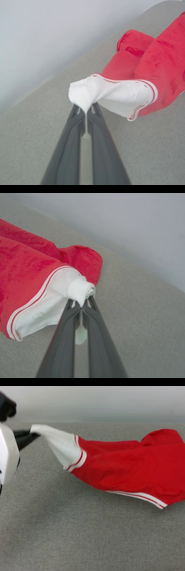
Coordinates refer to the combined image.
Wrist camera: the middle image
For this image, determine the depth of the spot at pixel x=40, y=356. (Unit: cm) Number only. 27
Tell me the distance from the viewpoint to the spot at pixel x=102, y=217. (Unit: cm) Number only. 52
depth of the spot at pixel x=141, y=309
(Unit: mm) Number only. 367
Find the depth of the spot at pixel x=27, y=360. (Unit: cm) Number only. 26
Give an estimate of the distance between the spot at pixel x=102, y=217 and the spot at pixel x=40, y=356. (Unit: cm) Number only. 53
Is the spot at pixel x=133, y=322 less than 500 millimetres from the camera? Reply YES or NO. YES.
